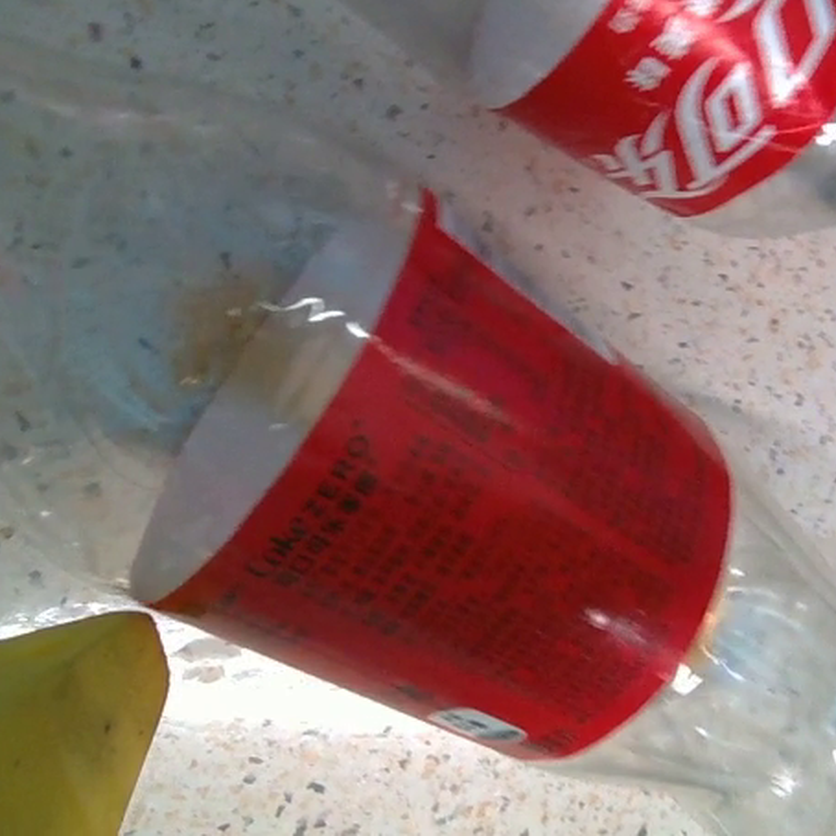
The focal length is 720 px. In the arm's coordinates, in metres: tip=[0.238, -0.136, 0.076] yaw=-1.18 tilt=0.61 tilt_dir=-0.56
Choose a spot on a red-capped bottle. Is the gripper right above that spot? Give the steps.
Red-capped bottle: at (728, 63)
Where the gripper would land: (516, 656)
Offset right in the picture ~ 0.041 m
Offset up in the picture ~ 0.081 m
Picture right, in the arm's axes = (cos(yaw), sin(yaw)) = (cos(-1.18), sin(-1.18)) = (0.381, -0.925)
Picture up, in the arm's axes = (-sin(yaw), cos(yaw)) = (0.925, 0.381)
Move = offset right * picture right + offset up * picture up = 0.041 * (0.381, -0.925) + 0.081 * (0.925, 0.381) = (0.091, -0.007) m
Target = tip + move = (0.238, -0.136) + (0.091, -0.007) = (0.329, -0.143) m
Length of the move = sqrt(0.091**2 + (-0.007)**2) = 0.091 m
Lined up (within 0.02 m)? 0.091 >= 0.02, so no
